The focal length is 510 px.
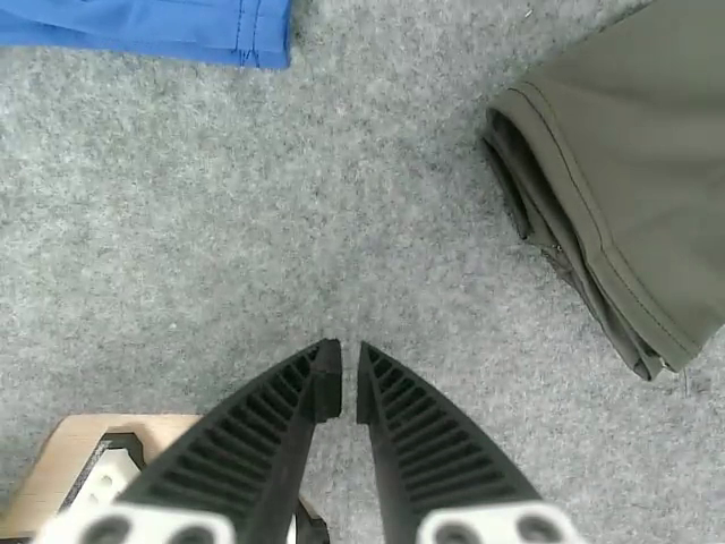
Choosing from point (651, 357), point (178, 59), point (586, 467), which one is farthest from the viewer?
point (586, 467)

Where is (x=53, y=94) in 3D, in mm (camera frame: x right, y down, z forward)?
(-132, -73, 211)

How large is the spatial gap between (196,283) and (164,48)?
9.9cm

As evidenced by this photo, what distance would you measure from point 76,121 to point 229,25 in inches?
2.98

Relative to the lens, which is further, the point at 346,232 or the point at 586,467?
the point at 586,467

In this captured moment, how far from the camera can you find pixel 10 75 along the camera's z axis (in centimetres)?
20.7

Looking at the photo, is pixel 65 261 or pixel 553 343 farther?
pixel 553 343

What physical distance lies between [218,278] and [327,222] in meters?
0.06

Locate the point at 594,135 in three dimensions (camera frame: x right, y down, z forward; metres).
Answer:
(0.097, -0.060, 0.225)

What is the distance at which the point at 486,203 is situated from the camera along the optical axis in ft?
0.82

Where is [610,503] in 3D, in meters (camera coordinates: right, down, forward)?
(0.134, 0.131, 0.290)

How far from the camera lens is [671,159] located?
23.9cm

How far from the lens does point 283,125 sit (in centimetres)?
22.7

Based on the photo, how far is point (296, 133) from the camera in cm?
22.9

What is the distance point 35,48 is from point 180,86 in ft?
0.19

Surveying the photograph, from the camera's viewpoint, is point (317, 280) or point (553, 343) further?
point (553, 343)

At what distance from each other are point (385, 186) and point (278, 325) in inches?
3.26

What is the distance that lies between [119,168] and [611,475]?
0.974ft

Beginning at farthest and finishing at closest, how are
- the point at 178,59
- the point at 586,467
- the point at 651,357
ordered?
the point at 586,467 → the point at 651,357 → the point at 178,59

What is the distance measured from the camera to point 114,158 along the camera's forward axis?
0.22 metres

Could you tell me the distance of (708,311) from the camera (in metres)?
0.25

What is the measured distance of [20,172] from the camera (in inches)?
8.42

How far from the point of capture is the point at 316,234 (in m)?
0.24
